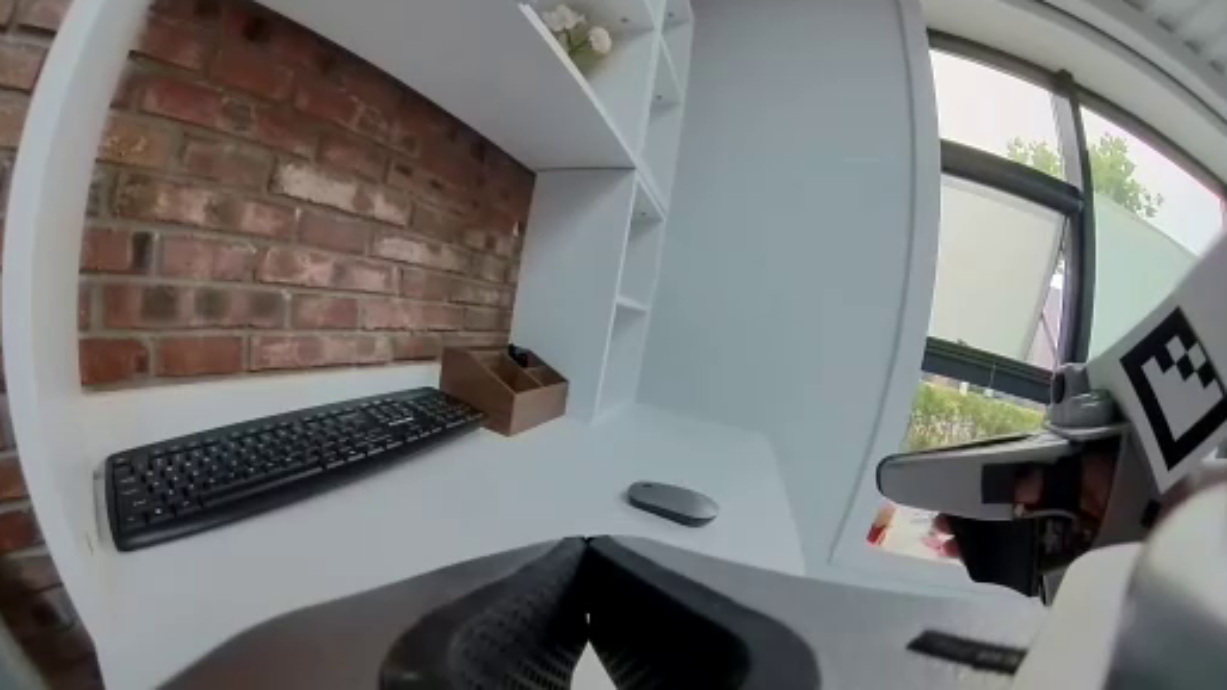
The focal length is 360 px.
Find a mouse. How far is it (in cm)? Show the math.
Pixel: (669, 504)
Opposite edges: (629, 488), (718, 517)
Size in the image = √((718 − 629)² + (517 − 488)²) = 94 px
Physical size ≈ 10.8 cm
Distance = focal length × physical size ÷ size in the image = 360 × 10.8 ÷ 94 = 41.4 cm
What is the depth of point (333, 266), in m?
0.47
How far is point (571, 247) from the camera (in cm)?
70.6
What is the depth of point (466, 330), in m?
0.77
